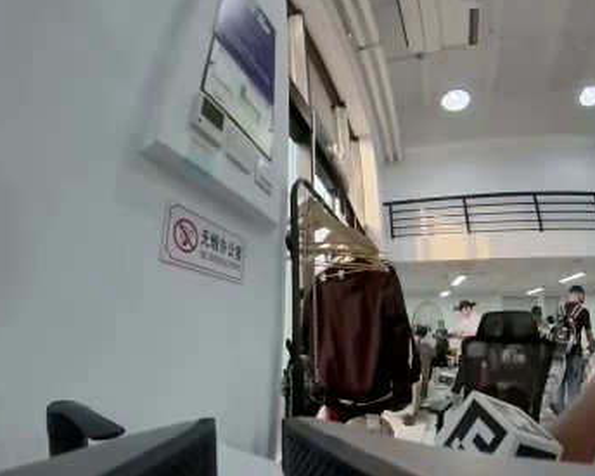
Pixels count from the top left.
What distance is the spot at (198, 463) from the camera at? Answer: Approximately 7.2 cm.
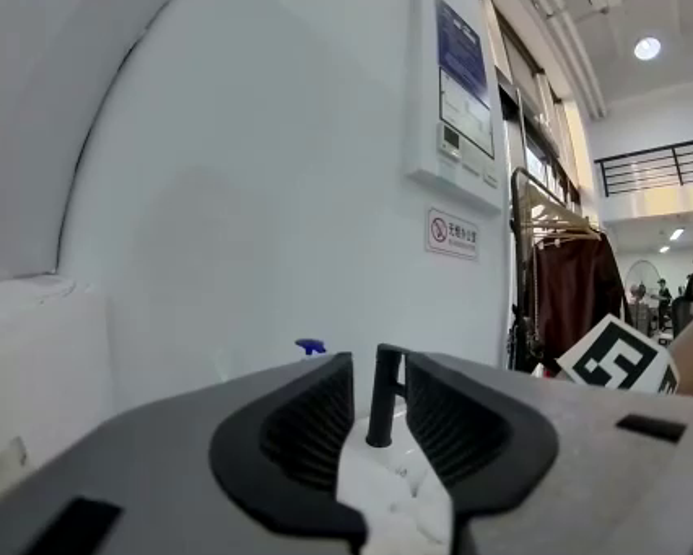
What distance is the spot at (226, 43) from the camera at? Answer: Approximately 31.0 cm.
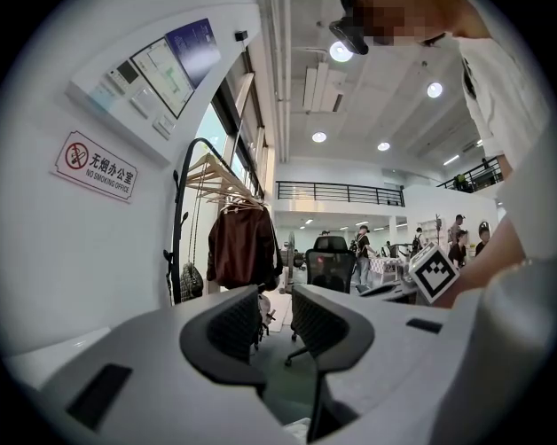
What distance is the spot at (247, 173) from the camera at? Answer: Approximately 239.2 cm.
